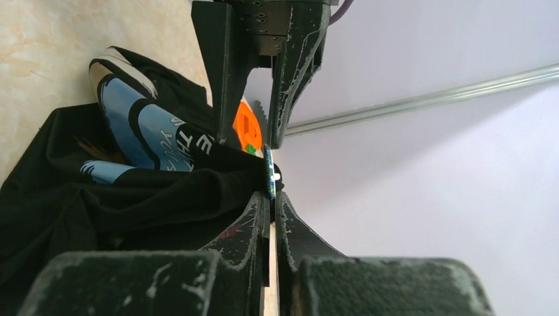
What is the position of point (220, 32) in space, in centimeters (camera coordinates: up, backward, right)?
(7.1, -15.7, -3.3)

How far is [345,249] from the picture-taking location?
723 mm

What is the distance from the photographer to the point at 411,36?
69.3 cm

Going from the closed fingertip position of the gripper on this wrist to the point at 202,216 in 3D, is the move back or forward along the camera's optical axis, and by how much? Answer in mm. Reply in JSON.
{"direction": "forward", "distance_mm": 39}

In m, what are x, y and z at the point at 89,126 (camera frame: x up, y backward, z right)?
(0.033, -0.277, -0.187)

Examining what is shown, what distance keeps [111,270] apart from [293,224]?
0.239 feet

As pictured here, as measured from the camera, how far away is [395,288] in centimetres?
3.1

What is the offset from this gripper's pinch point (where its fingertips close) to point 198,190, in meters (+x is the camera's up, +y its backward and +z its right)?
(0.001, -0.035, -0.048)

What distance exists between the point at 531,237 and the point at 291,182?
0.584 m

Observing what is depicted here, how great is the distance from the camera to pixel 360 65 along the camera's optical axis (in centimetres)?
76.4

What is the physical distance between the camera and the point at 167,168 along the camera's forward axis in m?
0.248

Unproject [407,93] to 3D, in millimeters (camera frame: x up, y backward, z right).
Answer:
(200, -848, 382)

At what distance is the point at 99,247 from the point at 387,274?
0.228 m

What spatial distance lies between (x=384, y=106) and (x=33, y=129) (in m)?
0.849

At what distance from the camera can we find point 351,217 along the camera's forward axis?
76.1 cm

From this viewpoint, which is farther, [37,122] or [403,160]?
[403,160]

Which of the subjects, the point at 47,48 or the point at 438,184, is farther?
the point at 438,184

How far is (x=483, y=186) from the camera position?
0.690 meters

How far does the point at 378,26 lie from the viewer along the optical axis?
0.670 meters

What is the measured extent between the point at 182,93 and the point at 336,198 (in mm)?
529

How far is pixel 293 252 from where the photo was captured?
76 mm

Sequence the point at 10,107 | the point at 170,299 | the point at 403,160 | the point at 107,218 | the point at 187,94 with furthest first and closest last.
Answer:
the point at 403,160
the point at 187,94
the point at 10,107
the point at 107,218
the point at 170,299

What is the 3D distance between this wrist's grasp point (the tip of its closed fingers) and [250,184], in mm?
44

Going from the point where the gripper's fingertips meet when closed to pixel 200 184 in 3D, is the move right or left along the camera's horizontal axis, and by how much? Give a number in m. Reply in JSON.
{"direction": "left", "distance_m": 0.046}

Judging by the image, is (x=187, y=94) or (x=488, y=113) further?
(x=488, y=113)

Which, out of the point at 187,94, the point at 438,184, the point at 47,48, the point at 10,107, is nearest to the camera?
the point at 10,107

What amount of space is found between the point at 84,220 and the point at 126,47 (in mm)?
261
